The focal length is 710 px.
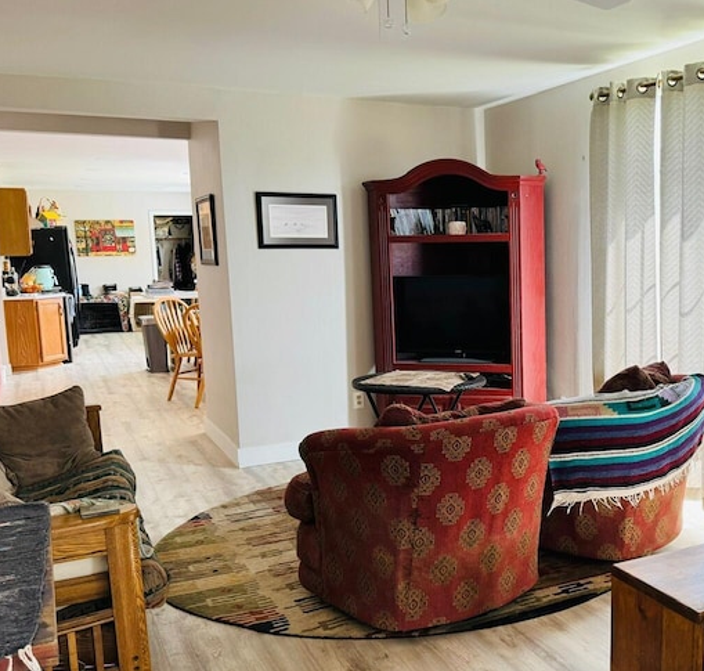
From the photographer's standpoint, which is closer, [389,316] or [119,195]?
[389,316]

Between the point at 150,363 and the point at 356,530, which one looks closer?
the point at 356,530

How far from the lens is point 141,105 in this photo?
3997 millimetres

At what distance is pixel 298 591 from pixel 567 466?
45.9 inches

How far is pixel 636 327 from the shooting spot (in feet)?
12.3

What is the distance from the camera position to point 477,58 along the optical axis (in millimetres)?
3623

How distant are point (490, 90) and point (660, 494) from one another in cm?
269

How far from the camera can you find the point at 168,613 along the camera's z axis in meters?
2.73

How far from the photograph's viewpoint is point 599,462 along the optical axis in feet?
8.86

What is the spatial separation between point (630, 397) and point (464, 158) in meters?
2.75

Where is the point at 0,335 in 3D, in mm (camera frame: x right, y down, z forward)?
(-3884, -1, 7965)

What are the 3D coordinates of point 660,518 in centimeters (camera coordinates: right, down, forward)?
(128, 76, 294)

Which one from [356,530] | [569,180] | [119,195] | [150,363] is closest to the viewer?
[356,530]

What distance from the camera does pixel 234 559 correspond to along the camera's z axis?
10.4 feet

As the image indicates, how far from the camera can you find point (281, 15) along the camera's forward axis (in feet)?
9.39

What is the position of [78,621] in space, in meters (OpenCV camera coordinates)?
(-0.75, 0.78, 1.97)

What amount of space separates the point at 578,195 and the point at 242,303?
2138 millimetres

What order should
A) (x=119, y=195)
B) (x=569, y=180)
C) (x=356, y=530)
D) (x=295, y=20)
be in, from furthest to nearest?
(x=119, y=195), (x=569, y=180), (x=295, y=20), (x=356, y=530)

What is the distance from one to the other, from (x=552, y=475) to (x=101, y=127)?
3.67 meters

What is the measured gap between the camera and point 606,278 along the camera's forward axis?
3881 millimetres

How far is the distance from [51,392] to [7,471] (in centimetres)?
433

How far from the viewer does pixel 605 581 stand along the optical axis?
279cm

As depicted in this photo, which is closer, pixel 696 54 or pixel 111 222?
pixel 696 54
